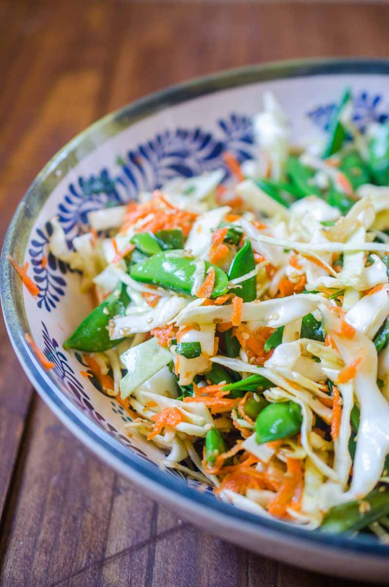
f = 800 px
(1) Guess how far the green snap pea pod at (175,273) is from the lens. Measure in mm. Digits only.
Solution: 347
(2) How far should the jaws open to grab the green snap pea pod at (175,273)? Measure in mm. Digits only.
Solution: 17
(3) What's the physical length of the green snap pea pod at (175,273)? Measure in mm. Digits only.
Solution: 42
